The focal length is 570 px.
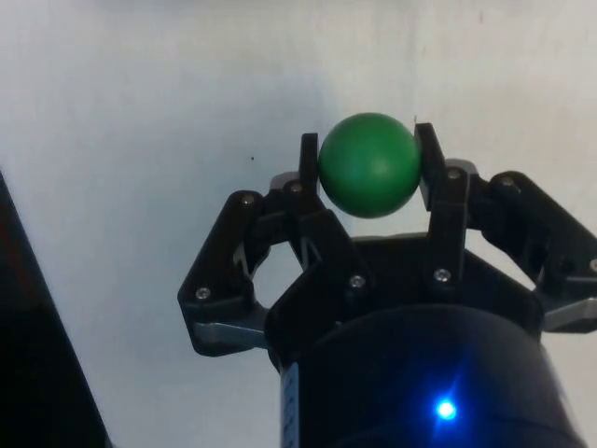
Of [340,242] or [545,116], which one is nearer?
[340,242]

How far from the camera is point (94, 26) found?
0.342 m

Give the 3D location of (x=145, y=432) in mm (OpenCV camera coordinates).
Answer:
(-151, 194, 557)

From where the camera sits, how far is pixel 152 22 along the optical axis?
33.9cm

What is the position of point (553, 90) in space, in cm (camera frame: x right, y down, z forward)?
(15.6, -8.9, 35.3)

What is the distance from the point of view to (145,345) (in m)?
0.491

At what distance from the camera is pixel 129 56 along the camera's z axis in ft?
1.151

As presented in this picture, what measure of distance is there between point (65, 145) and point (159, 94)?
7.7cm

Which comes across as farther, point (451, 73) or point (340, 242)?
point (451, 73)

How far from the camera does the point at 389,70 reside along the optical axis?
0.350 metres

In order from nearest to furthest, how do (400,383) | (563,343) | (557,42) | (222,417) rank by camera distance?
(400,383) < (557,42) < (563,343) < (222,417)

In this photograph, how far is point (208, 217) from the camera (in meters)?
0.415

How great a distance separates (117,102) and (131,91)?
0.51 inches

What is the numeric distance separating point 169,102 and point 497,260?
26.8 cm

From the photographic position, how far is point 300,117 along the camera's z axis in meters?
0.369

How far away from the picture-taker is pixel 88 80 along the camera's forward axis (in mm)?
360

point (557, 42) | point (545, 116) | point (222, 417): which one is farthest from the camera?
point (222, 417)

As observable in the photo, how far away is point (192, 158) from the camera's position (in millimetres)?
388

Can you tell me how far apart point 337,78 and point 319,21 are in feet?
0.117

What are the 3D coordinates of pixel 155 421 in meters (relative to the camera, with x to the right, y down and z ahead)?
(-0.139, 0.180, 0.548)

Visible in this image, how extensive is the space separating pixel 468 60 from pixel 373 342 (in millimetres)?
275

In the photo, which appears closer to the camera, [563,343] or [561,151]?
[561,151]

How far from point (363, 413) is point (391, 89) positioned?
0.284m
